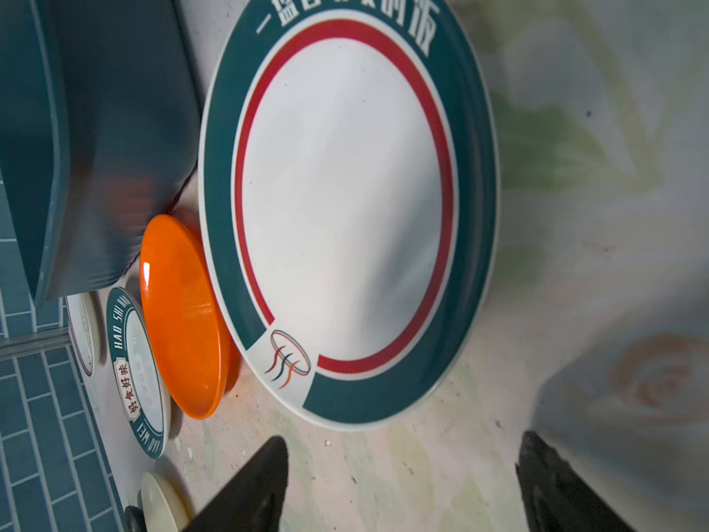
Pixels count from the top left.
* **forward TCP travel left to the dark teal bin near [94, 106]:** 0.111 m
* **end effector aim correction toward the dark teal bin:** 0.150 m to the left, 0.092 m up
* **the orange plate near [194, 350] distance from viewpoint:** 0.254 m
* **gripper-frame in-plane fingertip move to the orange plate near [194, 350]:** 0.171 m to the left, 0.078 m down
